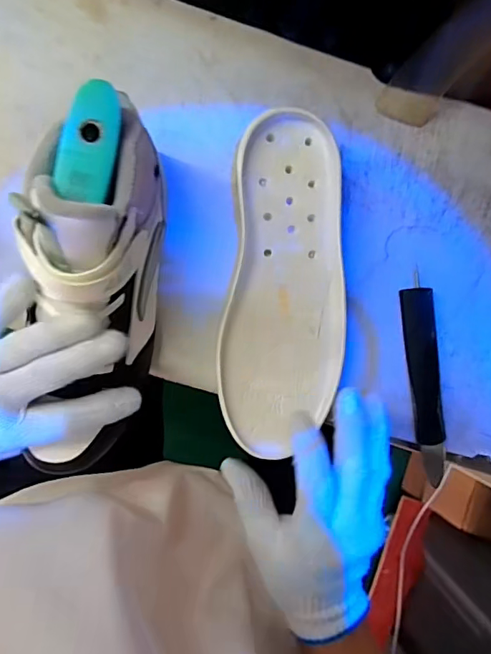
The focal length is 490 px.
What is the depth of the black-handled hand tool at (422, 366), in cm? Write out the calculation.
Edges: (415, 272), (435, 488)
True size across the view ≈ 18.5 cm
Apparent size = √((435 - 415)² + (488 - 272)²) = 217 px
Distance = focal length × true size / apparent size = 490 × 18.5 / 217 = 41.8 cm
